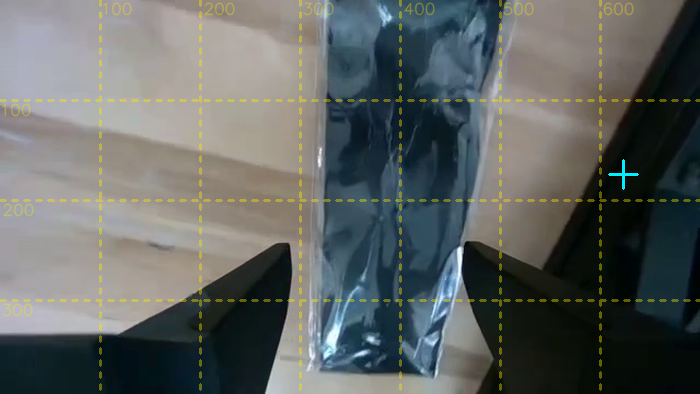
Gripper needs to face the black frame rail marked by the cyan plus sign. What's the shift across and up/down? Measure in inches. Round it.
right by 4; up by 1
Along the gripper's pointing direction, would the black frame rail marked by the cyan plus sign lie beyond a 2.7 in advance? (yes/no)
No
